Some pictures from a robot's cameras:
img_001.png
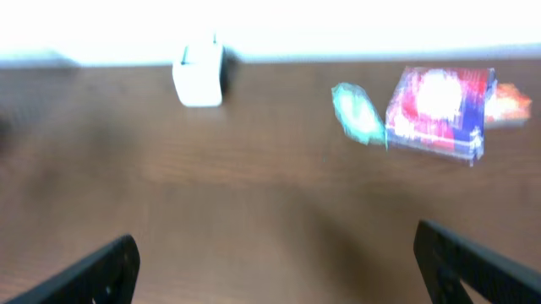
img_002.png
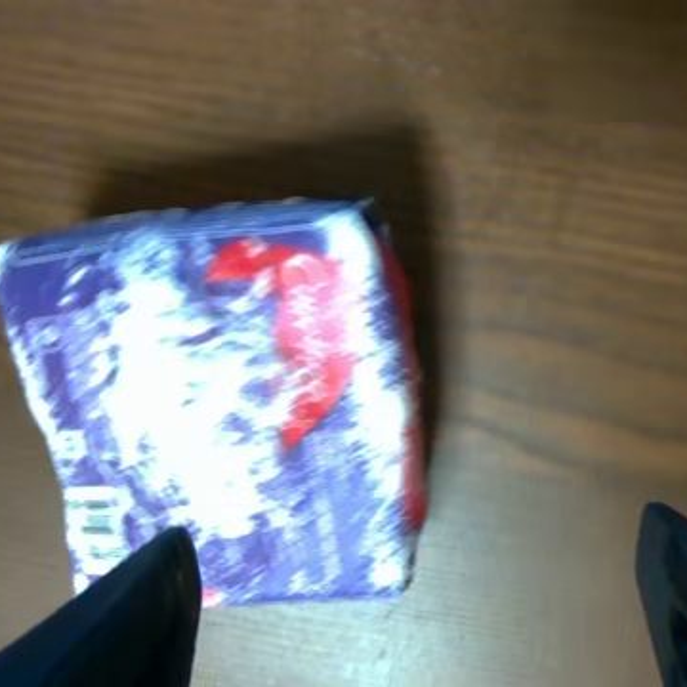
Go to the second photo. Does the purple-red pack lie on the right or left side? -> left
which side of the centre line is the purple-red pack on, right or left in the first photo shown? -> right
